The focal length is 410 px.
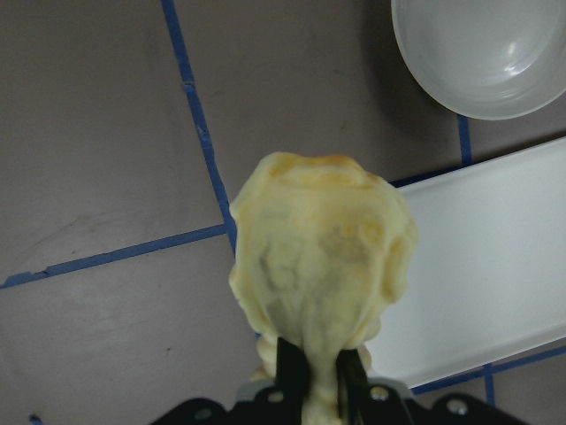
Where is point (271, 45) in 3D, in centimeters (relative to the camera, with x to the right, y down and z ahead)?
(-1.2, -14.2, 35.0)

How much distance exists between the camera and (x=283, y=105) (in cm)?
36.3

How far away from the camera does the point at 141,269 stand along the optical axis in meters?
0.388

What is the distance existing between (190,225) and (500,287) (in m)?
0.325

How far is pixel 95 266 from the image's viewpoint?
38.3 centimetres

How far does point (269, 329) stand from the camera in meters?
0.153

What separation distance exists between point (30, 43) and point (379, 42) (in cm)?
29.0

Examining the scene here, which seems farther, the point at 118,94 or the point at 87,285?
the point at 87,285

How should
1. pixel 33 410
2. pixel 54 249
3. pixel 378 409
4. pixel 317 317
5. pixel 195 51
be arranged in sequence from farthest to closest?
pixel 33 410 > pixel 54 249 > pixel 195 51 > pixel 317 317 > pixel 378 409

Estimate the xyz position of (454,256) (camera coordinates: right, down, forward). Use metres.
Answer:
(0.172, 0.044, 0.418)

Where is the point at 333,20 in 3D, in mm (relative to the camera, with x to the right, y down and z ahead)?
(42, -163, 350)

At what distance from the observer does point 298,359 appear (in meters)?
0.139

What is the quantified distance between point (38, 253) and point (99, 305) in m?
0.073

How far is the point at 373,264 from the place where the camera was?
14.9 centimetres

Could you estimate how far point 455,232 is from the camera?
411mm

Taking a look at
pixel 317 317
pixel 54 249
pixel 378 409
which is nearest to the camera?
pixel 378 409

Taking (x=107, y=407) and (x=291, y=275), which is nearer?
(x=291, y=275)

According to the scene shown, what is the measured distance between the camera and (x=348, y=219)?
152 mm

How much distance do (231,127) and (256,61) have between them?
60 mm

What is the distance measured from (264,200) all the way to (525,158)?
0.345 metres

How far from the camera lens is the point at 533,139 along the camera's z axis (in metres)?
0.398

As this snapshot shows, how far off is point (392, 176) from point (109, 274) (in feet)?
0.927
